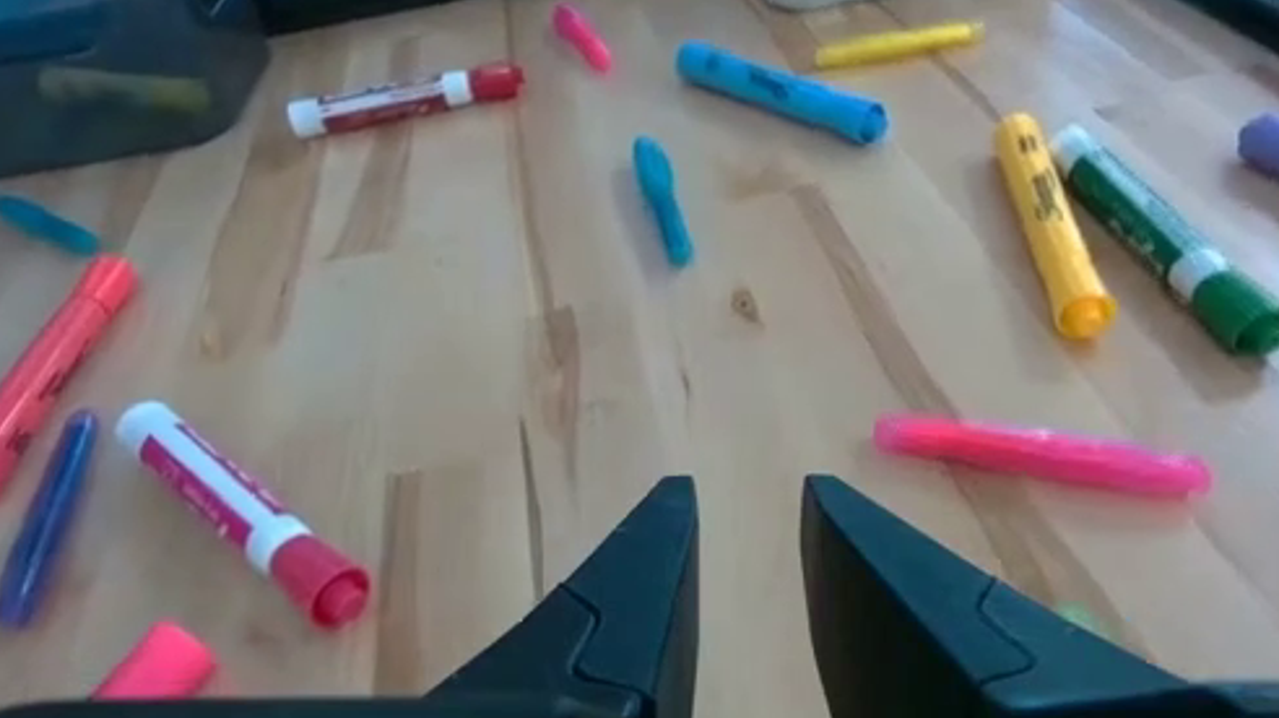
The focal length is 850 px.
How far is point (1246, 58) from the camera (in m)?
0.39
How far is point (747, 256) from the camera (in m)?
0.33
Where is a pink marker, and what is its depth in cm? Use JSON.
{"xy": [1041, 456], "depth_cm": 23.6}
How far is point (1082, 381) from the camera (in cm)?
26.3
